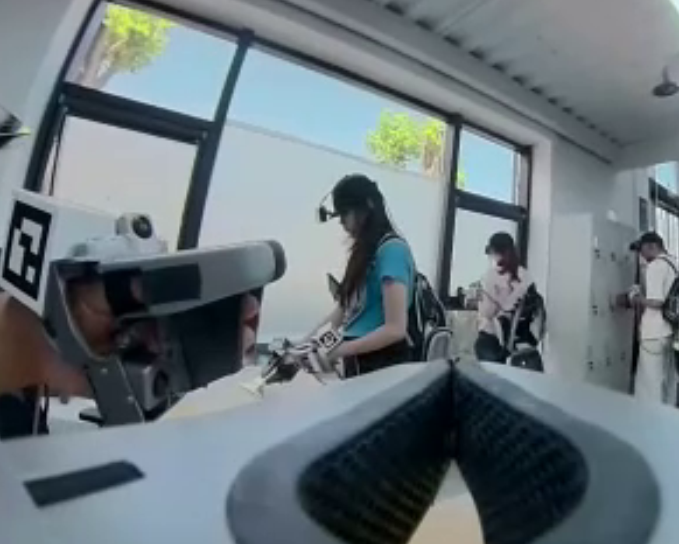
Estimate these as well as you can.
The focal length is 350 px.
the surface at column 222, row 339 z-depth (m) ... 0.27
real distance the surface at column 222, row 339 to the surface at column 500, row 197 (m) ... 3.15
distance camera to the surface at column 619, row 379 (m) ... 2.50
